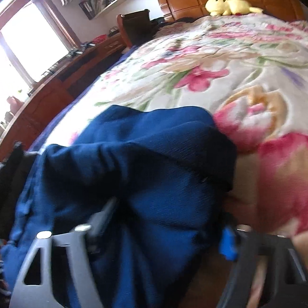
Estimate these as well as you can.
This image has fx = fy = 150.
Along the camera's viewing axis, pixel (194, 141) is 3 in out.
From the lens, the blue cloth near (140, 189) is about 4 in away.
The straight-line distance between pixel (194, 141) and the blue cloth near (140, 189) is 2 in.
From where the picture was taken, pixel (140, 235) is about 3 in away.
